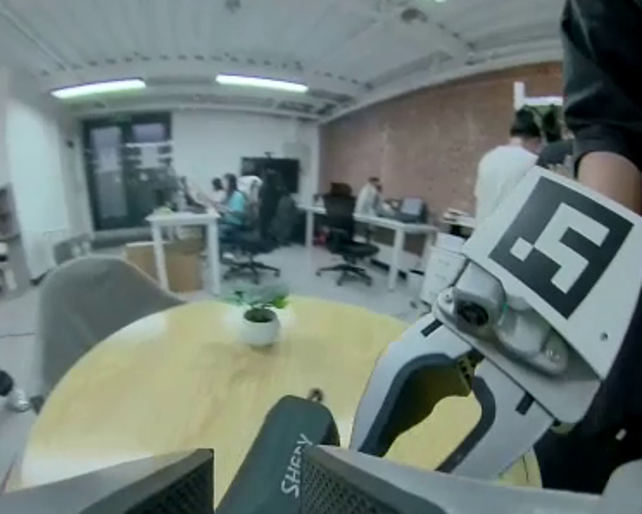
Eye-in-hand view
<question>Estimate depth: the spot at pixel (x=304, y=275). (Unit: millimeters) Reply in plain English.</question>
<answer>The estimated depth of the spot at pixel (x=304, y=275) from the camera is 3402 mm.</answer>
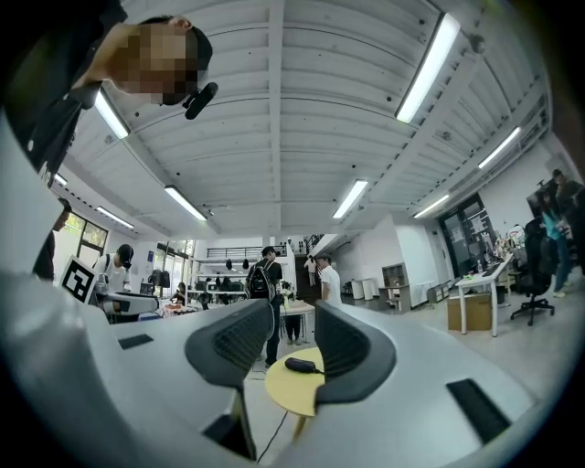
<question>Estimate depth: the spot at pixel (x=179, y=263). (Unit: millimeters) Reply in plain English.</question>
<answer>The estimated depth of the spot at pixel (x=179, y=263) from the camera is 5868 mm.</answer>
